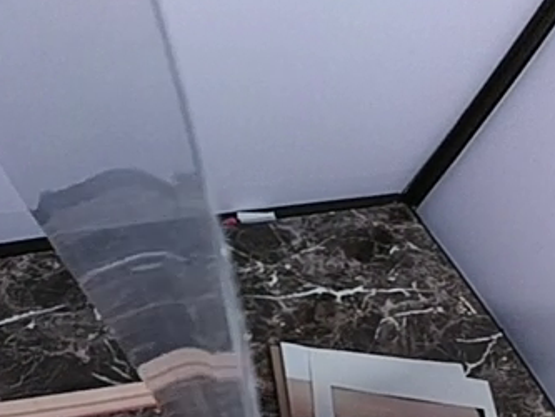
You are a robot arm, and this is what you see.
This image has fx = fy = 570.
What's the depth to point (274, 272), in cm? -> 76.3 centimetres.
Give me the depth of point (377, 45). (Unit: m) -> 0.720 metres.
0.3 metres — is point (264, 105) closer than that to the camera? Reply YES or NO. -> NO.
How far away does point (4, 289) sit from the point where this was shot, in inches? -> 22.4 inches.
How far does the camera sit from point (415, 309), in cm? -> 83.1 centimetres.
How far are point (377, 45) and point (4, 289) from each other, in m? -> 0.541 metres.
